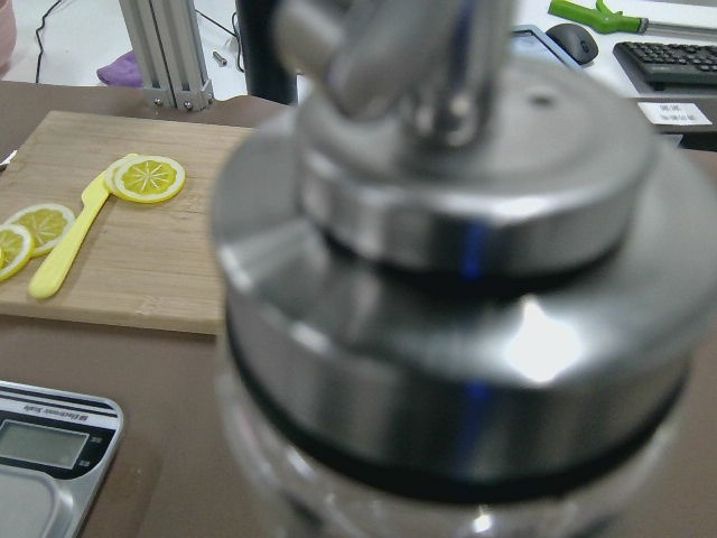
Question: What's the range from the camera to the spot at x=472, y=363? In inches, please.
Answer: 7 inches

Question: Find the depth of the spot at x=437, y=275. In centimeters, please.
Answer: 19 centimeters

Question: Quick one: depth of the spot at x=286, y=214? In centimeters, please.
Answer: 22 centimeters

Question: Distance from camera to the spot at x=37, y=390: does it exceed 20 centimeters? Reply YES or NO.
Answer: YES

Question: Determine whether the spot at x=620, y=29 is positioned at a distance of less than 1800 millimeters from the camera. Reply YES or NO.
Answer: YES

